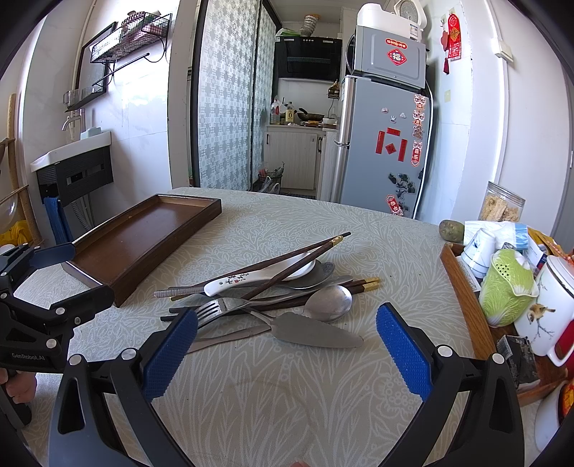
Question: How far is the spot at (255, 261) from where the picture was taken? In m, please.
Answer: 0.288 m

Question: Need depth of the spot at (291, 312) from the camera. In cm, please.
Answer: 21.1 cm

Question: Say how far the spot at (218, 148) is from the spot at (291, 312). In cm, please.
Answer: 125.1 cm

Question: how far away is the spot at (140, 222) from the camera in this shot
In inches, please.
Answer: 13.8 in

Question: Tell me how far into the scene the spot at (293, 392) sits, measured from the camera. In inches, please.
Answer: 5.5 in

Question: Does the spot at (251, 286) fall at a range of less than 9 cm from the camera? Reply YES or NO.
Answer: NO

